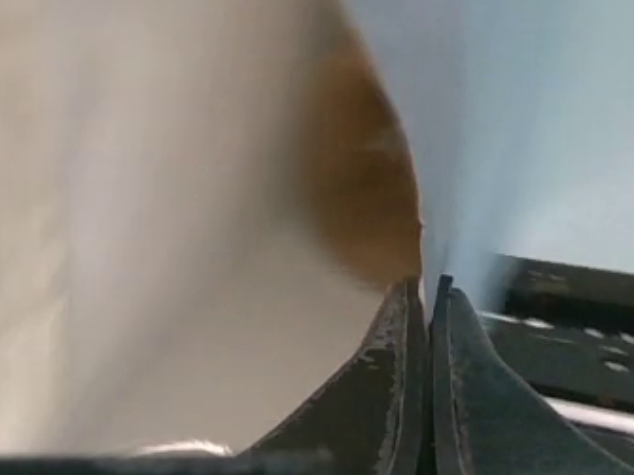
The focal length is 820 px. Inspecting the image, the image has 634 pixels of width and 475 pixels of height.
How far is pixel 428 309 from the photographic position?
128 millimetres

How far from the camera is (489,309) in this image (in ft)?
1.45

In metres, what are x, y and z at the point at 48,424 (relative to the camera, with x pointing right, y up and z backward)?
(-0.138, -0.098, -0.455)

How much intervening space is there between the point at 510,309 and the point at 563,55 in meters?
0.14

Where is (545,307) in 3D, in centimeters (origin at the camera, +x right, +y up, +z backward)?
(12.2, -3.7, -42.3)

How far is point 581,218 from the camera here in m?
0.39

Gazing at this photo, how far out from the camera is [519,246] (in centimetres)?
41.6

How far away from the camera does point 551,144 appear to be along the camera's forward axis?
1.254 ft

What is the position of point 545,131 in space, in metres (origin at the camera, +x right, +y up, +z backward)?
(0.111, 0.051, -0.381)

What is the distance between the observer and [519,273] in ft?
1.39

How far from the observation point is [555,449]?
7.6 centimetres

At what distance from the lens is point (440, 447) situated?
79mm

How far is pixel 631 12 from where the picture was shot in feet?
1.10
